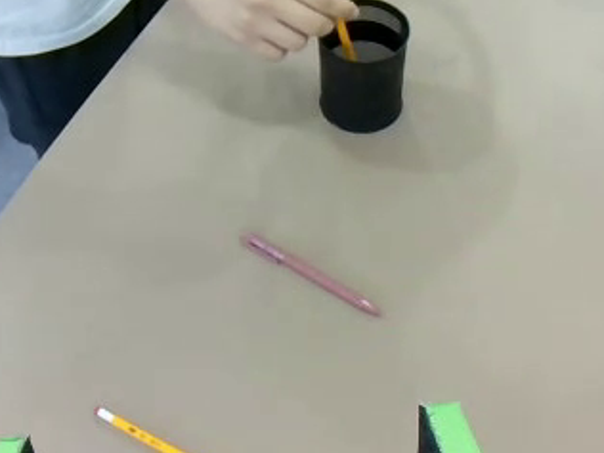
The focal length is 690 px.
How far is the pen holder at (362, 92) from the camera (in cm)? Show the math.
Real size ≈ 7.6 cm
Edges: (320, 65), (404, 65)
Size in the image = 404 − 320 = 84 px
Distance = focal length × real size / size in the image = 690 × 7.6 / 84 = 62.4 cm
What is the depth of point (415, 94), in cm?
66.6
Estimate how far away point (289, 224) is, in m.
0.616
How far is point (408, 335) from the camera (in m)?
0.551
